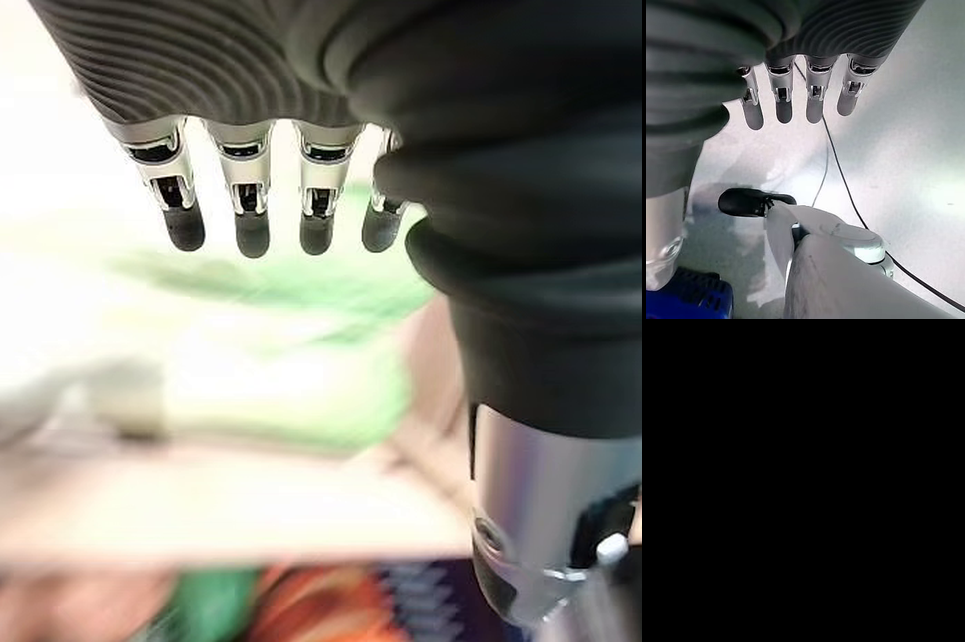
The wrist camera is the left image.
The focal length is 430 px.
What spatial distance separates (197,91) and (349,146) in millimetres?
60

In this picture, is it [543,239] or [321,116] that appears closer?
[543,239]

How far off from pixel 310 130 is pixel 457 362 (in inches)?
9.63

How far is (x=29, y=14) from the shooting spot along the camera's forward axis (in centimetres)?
21.5

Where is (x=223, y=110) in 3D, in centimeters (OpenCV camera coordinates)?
(-1.9, -4.0, 8.3)

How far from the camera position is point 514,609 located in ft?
0.246

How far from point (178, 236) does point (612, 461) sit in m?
0.139

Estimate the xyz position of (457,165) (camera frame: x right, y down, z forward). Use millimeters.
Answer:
(15, -18, 52)

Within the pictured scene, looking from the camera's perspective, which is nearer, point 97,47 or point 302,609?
point 97,47

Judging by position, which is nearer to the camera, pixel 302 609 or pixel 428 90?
pixel 428 90

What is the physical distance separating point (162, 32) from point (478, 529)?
0.304ft

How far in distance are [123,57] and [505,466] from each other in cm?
8.6

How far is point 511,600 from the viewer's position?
7.4cm

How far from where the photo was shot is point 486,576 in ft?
0.252

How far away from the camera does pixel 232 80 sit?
0.074 m

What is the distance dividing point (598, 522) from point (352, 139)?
0.104 meters

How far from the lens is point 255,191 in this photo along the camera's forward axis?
14.9cm

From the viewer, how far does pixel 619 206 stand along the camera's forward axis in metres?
0.046

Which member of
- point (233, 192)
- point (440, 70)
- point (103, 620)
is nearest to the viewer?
point (440, 70)

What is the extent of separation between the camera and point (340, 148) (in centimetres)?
12.8

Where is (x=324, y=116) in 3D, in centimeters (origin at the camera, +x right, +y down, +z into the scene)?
(0.0, -3.9, 8.7)

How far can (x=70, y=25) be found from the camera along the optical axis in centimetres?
6.3

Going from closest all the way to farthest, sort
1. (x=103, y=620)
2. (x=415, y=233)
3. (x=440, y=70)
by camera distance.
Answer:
(x=440, y=70) → (x=415, y=233) → (x=103, y=620)
